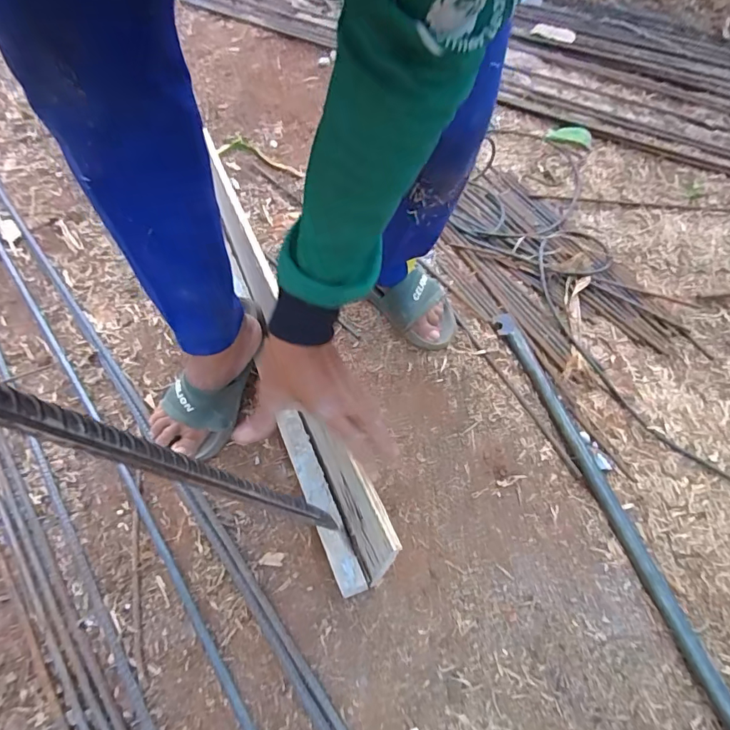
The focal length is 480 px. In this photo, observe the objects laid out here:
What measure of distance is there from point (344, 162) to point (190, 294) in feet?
1.052

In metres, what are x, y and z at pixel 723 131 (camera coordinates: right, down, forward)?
(0.899, -0.578, 1.214)

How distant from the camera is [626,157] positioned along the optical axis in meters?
1.183

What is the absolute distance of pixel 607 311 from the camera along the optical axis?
3.018 feet

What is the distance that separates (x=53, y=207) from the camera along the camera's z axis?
3.436 ft

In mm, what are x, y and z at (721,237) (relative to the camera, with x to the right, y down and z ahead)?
(779, -272, 1043)

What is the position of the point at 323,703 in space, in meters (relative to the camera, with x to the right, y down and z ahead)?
(-0.049, 0.410, 0.559)

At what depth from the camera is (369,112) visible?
0.330 meters

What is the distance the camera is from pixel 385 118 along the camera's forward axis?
0.324 meters

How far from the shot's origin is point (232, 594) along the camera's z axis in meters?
0.637

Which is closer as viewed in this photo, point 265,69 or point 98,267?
point 98,267

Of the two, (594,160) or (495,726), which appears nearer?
(495,726)

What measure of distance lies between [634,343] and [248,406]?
0.707 metres

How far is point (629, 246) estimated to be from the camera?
3.361ft

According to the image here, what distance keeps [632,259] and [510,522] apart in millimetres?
645

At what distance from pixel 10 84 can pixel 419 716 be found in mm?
1603

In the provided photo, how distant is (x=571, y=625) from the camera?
0.625 metres

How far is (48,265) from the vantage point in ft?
3.037

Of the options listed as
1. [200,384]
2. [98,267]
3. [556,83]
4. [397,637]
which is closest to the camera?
[397,637]

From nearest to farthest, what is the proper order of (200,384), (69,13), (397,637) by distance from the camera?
(69,13), (397,637), (200,384)

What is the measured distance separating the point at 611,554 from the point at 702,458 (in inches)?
9.56

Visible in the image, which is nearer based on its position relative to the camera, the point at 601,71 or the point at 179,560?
the point at 179,560

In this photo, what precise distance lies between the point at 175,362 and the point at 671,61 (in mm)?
1584
